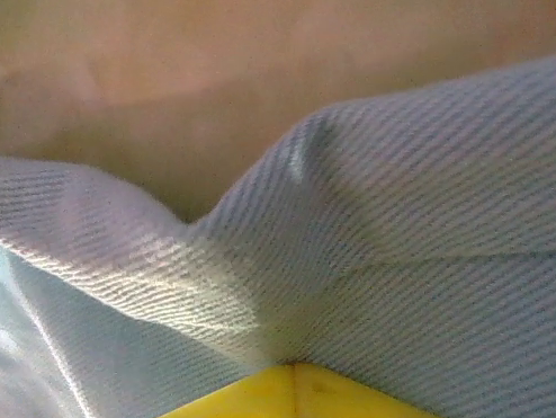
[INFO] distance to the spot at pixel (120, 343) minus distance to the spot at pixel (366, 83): 45 mm
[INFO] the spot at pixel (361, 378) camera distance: 83 mm
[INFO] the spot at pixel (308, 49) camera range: 69 mm
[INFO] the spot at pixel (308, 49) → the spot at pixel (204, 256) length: 39 mm
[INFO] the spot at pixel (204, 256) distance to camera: 78 mm
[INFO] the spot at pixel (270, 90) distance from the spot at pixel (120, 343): 77 mm
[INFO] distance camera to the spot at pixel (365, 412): 70 mm
